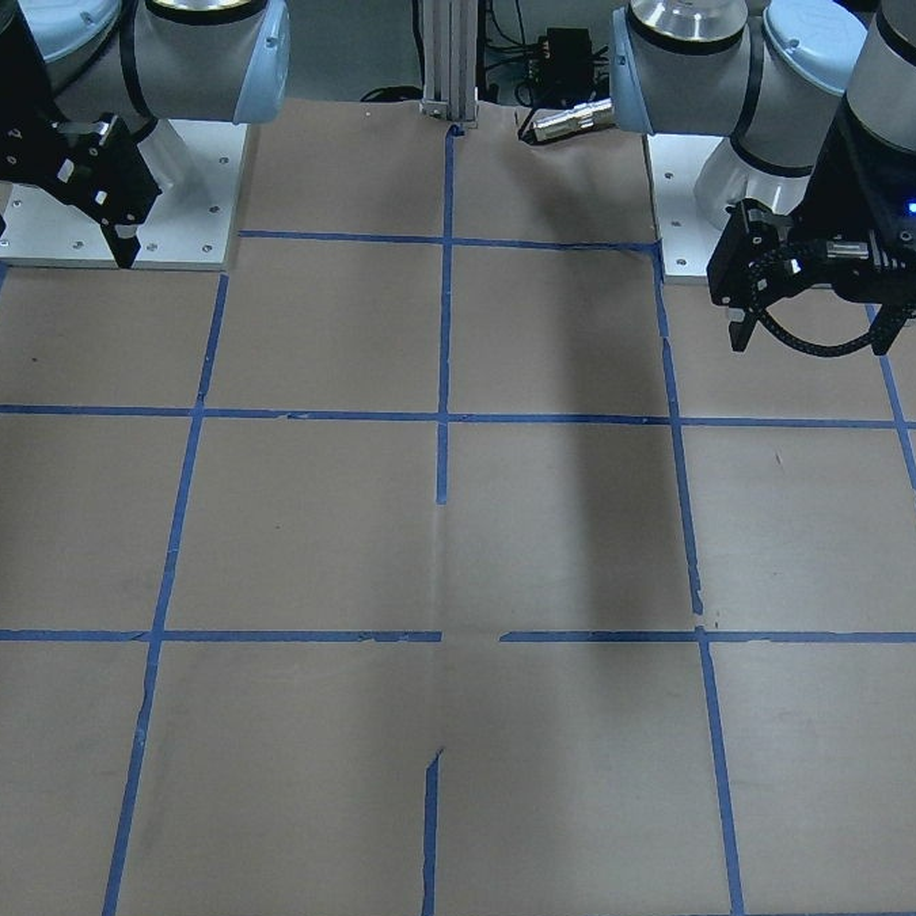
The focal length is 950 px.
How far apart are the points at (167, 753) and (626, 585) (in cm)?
42.7
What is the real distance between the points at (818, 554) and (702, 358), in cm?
25.4
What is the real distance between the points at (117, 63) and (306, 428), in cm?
39.0
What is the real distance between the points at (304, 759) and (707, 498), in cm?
45.2
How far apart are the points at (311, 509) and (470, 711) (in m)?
0.252
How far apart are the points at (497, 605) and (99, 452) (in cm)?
42.3
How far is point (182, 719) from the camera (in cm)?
80.2
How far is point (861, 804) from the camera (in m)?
0.797
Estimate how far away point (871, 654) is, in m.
0.864
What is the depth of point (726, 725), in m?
0.825
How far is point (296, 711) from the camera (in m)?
0.810
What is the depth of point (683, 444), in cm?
97.3
